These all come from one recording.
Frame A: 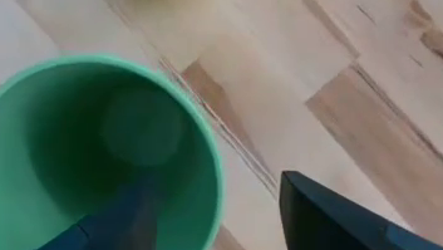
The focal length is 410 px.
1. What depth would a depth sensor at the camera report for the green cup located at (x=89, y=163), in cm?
22.9
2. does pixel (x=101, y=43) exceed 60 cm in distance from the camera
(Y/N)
N
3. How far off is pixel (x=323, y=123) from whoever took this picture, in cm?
25.7
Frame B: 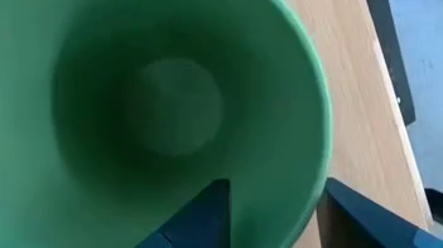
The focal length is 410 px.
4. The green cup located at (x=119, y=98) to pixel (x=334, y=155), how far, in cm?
11.7
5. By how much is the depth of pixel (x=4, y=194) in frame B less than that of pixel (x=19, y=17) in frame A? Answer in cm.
13.2
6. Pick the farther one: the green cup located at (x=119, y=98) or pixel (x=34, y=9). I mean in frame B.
green cup located at (x=119, y=98)
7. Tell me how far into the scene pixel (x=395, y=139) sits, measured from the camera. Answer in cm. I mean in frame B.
22.1
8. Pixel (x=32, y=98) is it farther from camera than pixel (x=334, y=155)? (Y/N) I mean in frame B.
N
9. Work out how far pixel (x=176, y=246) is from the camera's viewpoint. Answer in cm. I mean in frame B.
6.8
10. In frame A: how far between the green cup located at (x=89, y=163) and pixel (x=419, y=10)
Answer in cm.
21.4
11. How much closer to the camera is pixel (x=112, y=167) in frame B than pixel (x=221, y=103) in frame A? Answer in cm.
8.8
